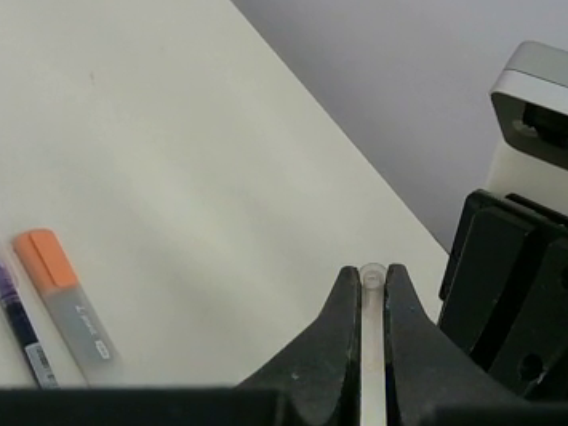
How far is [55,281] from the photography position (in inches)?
16.30

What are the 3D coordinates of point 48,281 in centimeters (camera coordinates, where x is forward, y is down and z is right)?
(41.3, 4.2, -14.4)

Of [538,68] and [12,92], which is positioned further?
[12,92]

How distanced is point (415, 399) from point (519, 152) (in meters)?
0.166

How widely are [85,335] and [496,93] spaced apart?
1.015 feet

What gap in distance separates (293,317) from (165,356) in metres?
0.132

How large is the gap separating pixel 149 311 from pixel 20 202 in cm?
11.2

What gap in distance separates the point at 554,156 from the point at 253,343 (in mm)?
340

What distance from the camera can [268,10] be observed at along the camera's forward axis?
0.841 m

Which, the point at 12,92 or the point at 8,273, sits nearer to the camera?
the point at 8,273

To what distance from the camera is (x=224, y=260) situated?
0.533 meters

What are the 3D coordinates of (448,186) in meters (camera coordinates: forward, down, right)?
(0.815, -0.035, 0.219)

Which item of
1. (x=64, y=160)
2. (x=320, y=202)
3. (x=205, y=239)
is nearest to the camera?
(x=64, y=160)

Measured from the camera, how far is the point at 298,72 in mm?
854

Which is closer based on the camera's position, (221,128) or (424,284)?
(221,128)

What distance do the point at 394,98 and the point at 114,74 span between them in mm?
370

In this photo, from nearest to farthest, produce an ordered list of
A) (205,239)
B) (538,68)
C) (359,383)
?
1. (359,383)
2. (538,68)
3. (205,239)

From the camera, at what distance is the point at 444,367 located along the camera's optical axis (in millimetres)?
85

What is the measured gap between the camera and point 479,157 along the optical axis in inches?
30.74

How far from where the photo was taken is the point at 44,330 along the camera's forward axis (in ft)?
1.329

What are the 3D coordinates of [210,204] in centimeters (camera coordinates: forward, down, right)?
(56.0, -0.8, -6.2)

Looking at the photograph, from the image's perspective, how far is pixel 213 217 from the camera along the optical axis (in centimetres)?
55.4

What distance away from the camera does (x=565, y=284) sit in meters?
0.204
